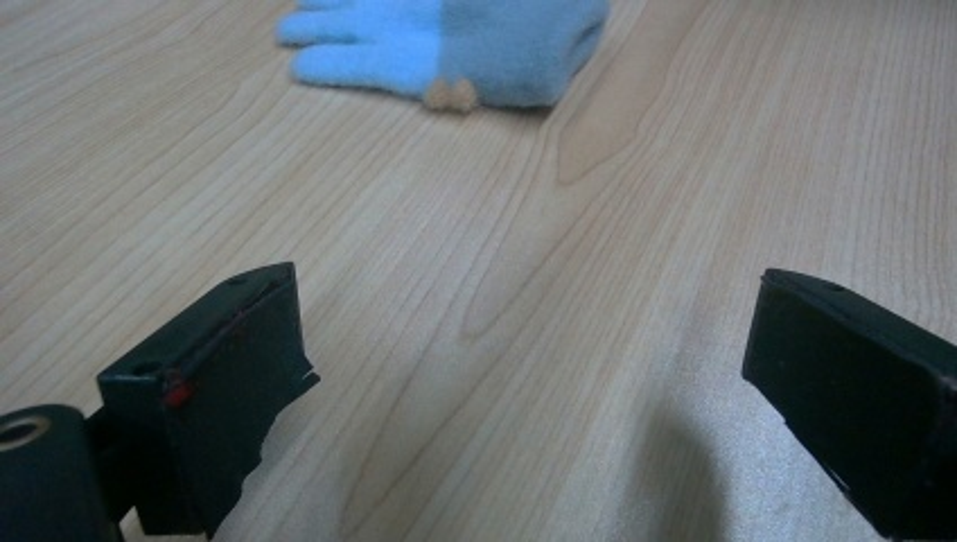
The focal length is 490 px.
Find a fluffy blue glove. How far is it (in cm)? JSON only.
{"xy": [459, 53], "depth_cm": 16.9}
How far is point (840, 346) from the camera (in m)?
0.07
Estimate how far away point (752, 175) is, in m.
0.15
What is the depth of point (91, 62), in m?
0.20
